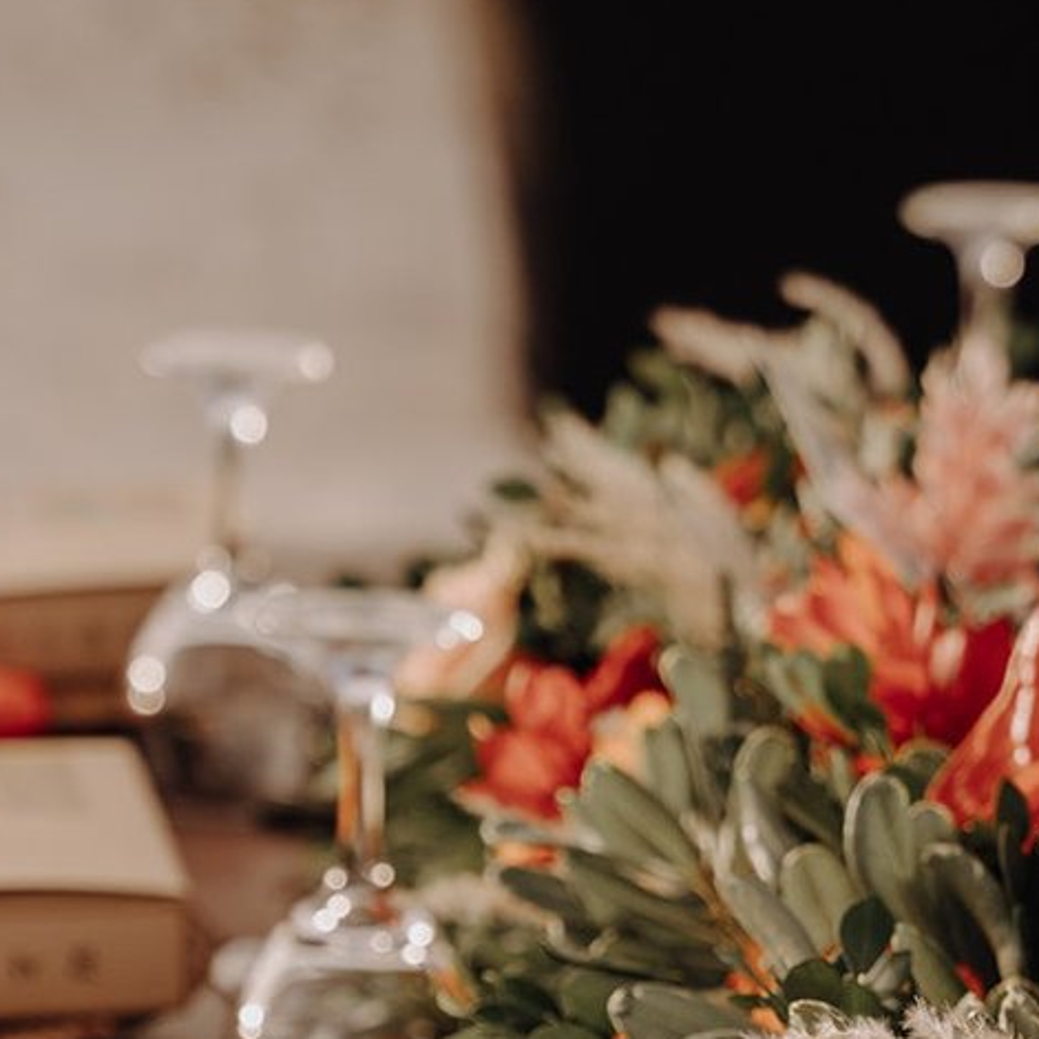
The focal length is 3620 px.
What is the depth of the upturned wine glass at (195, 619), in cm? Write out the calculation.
Edges: (256, 332), (240, 788)
Real size ≈ 25.8 cm
Size in the image = √((256 - 240)² + (788 - 332)²) = 456 px
Depth = focal length · real size / size in the image = 3620 · 25.8 / 456 = 204.8 cm
